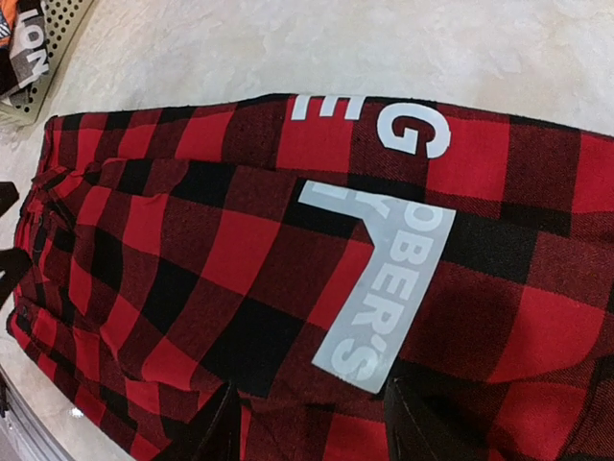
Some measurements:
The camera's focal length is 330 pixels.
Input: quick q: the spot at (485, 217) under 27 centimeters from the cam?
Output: yes
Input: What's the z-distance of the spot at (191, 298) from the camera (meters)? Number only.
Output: 0.162
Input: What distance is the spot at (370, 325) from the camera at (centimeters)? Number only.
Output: 11.7
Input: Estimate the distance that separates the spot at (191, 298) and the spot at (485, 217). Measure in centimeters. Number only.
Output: 14.4
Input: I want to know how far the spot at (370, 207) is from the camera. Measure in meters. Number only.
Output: 0.138
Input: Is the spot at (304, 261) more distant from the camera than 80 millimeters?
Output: yes
